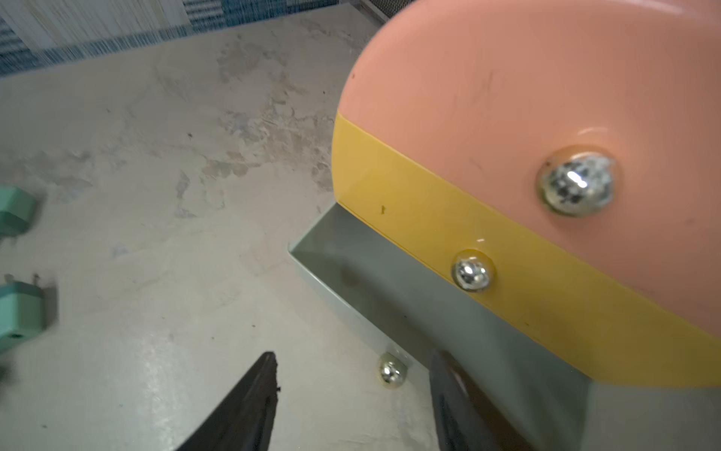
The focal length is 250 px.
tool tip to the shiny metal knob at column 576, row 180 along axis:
0.5 inches.
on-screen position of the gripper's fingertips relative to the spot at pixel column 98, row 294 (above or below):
Below.
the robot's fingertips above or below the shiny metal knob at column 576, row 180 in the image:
Below.
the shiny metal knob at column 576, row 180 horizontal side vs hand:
Right.
